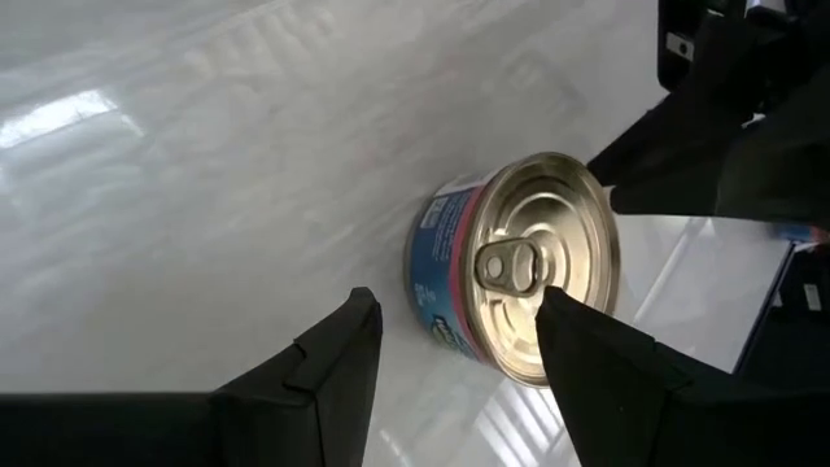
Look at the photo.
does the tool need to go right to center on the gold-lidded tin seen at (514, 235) Yes.
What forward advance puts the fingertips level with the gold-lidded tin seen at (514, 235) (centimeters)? ~3.7 cm.
